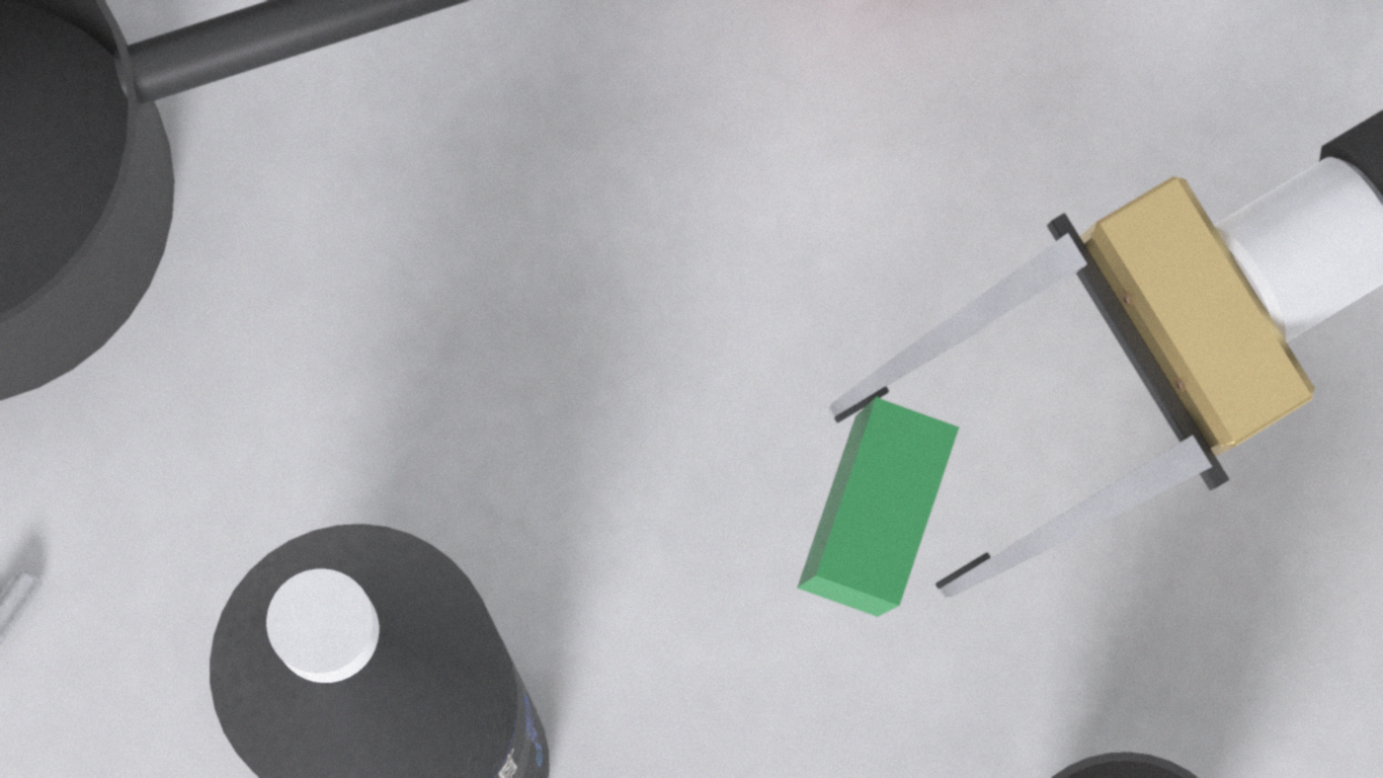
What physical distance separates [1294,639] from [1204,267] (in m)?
0.175

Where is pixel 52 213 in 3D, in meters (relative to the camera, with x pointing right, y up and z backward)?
(-0.243, 0.067, -1.373)

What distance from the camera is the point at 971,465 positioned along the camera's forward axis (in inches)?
52.88

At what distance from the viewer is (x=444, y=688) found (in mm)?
1072

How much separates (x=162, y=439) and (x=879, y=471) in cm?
30.6

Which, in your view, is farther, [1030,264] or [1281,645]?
[1281,645]

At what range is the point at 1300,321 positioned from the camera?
123.0cm

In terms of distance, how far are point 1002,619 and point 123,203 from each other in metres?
0.353

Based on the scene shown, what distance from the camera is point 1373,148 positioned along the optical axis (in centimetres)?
123.2

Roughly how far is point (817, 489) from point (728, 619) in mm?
59

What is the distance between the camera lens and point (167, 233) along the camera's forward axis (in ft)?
4.497

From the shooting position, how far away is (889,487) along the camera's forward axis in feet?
3.922

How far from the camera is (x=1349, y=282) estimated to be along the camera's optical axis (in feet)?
4.036

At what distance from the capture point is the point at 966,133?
1373 mm

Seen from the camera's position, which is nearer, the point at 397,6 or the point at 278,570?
the point at 278,570

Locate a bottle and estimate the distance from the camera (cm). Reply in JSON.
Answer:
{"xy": [368, 665], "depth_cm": 103.7}

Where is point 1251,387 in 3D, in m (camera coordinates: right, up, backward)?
(0.189, 0.001, -1.217)

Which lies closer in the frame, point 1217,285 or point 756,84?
point 1217,285
